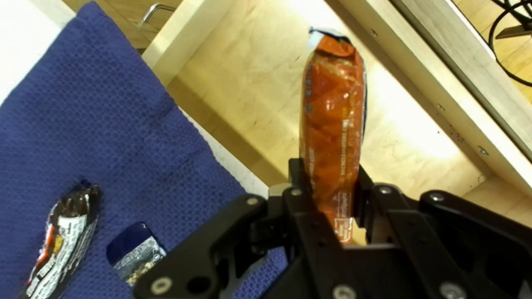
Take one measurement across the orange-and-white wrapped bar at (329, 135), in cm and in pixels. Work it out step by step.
Real span ≈ 2.9 cm
Endpoints: (299, 134), (363, 138)
Span in pixels = √((363 - 299)² + (138 - 134)²) = 64 px
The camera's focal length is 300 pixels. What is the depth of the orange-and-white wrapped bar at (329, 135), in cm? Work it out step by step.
Depth = focal length · real span / span in pixels = 300 · 2.9 / 64 = 13.6 cm
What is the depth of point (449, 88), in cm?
24.1
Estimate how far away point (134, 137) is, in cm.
20.7
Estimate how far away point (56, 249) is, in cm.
22.2
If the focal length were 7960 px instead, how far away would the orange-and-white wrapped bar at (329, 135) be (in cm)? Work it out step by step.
Depth = focal length · real span / span in pixels = 7960 · 2.9 / 64 = 360.7 cm
